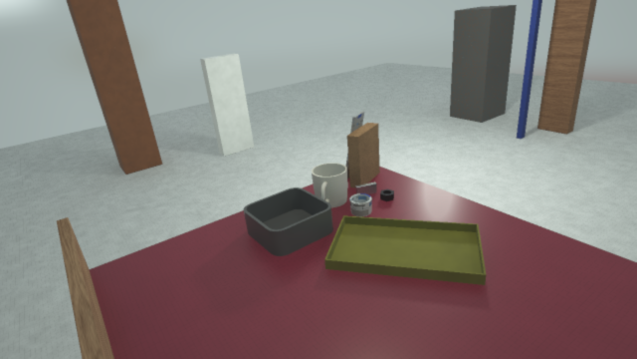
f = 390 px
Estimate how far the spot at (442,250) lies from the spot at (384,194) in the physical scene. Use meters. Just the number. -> 0.238
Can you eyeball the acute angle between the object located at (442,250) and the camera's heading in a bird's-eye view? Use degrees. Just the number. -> 72
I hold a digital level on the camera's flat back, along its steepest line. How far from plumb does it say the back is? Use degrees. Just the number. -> 24
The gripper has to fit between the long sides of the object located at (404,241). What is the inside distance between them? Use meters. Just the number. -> 0.157
